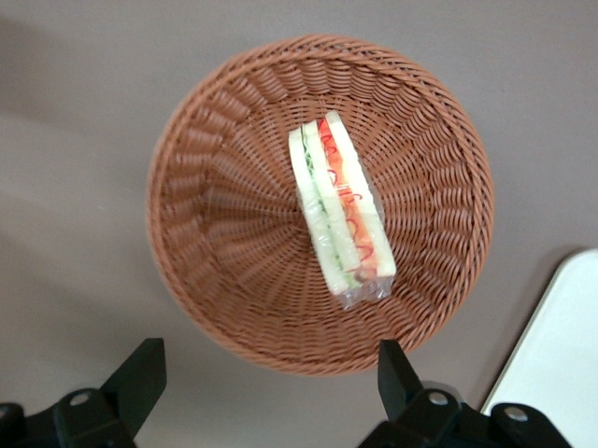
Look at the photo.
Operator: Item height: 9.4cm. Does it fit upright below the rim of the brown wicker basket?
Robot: no
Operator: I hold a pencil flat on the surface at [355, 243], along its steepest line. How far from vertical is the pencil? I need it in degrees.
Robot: 52
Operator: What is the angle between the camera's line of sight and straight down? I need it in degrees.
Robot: 13
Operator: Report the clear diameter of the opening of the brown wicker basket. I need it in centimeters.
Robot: 27.4
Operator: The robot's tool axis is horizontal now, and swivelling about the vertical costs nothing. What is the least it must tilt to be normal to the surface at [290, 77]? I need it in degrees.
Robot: 29
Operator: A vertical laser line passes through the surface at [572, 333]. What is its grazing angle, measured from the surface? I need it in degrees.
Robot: 88
